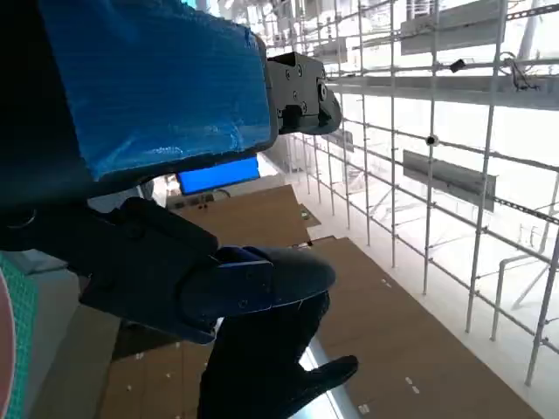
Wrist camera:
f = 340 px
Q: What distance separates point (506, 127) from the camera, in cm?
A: 222.5 centimeters
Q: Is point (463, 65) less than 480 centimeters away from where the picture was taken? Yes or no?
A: yes
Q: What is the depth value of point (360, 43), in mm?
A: 3294 millimeters
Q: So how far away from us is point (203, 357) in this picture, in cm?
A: 268.0 centimeters
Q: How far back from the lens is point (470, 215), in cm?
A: 271.8 centimeters
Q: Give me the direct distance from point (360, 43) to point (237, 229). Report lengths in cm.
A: 240.1 centimeters
